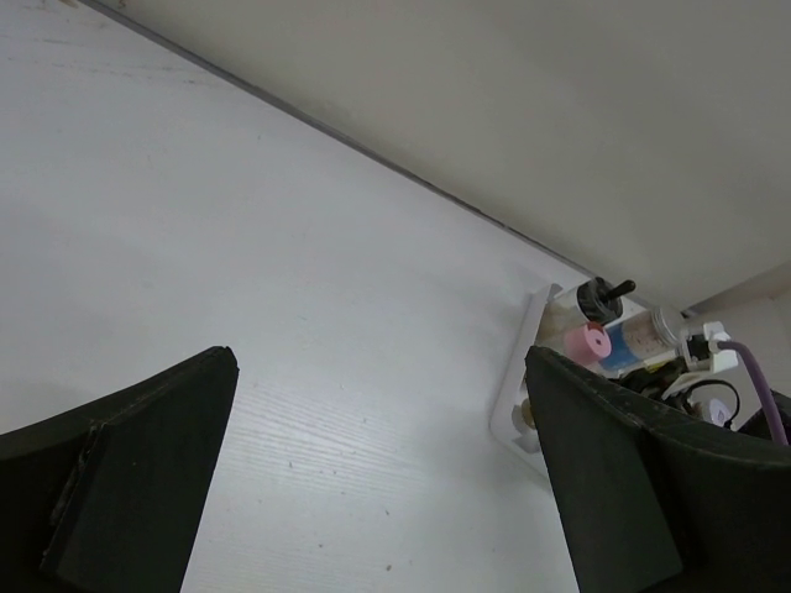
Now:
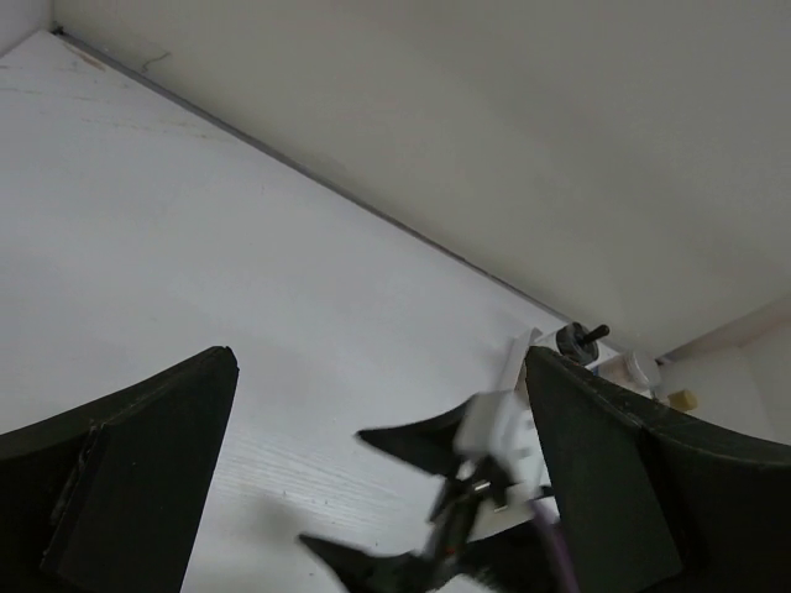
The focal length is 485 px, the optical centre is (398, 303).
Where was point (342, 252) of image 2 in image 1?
[348, 207]
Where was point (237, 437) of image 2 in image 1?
[239, 408]
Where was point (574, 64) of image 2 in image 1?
out of view
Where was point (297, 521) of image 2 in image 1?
[304, 493]
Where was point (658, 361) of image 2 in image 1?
[683, 314]
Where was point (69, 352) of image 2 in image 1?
[55, 324]
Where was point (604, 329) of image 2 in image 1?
[630, 284]
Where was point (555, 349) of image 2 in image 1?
[576, 306]
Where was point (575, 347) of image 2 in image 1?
[597, 304]
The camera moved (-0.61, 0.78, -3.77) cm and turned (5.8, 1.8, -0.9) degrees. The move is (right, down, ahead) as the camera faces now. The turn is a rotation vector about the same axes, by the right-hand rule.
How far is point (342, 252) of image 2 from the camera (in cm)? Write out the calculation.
Match in image 1: (348, 207)
Lens distortion: small
Corrected for the turn = (348, 207) rotated by (-5.8, -1.8, 0.9) degrees = (335, 256)
Parallax in x = 335 - 342 = -7 px, too small to triangulate
Estimated depth ≈ 64.5 cm
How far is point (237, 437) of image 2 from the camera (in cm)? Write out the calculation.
Match in image 1: (239, 408)
Lens distortion: small
Corrected for the turn = (239, 408) rotated by (-5.8, -1.8, 0.9) degrees = (215, 459)
Parallax in x = 215 - 237 = -22 px
Pixels from centre = 215 - 398 = -183 px
Depth = (focal length * move right - pixels from centre * move ahead) / parallax = (485 * (-0.61) - (-183) * (-3.77)) / (-22) = (-295.85 - 689.91) / (-22) = -985.76 / (-22) = 44.8 cm
